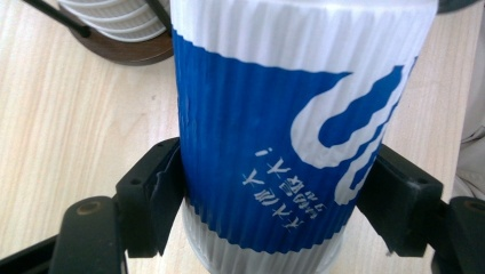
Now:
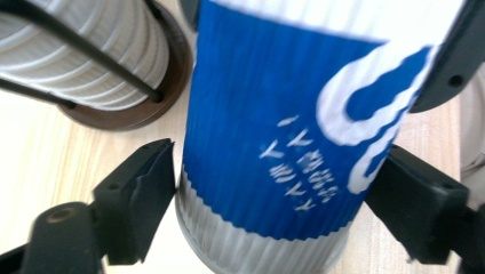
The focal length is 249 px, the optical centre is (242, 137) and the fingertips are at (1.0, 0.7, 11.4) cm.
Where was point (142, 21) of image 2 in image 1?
out of view
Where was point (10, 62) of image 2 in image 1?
out of view
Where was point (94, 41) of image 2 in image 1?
out of view
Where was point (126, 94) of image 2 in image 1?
[145, 22]
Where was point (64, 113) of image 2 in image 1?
[77, 41]
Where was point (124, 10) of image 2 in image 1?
out of view
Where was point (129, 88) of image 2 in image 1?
[149, 15]
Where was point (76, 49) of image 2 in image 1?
out of view
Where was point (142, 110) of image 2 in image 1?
[158, 44]
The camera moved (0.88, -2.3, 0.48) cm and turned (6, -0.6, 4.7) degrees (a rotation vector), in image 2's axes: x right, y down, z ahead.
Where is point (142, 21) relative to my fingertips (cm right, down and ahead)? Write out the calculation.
In image 1: out of view, so can't triangulate
Depth by eye ≈ 13.7 cm
Right of the camera ≈ -5.6 cm
Down from the camera ≈ -6.5 cm
From the fingertips = (right, down, depth) − fingertips = (-5.6, -6.5, 13.7) − (1.0, 0.7, 11.4) = (-6.6, -7.2, 2.3) cm
Between the fingers? no
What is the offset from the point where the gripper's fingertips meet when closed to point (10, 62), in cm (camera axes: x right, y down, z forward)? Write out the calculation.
In image 1: out of view, so can't triangulate
Depth by eye ≈ 9.7 cm
Right of the camera = (x − centre x) × depth / focal length = (10 − 242) × 9.7 / 249 = -9.0 cm
Down from the camera = (y − centre y) × depth / focal length = (62 − 137) × 9.7 / 249 = -2.9 cm
From the fingertips = (right, down, depth) − fingertips = (-9.0, -2.9, 9.7) − (1.0, 0.7, 11.4) = (-10.0, -3.6, -1.7) cm
Between the fingers? no
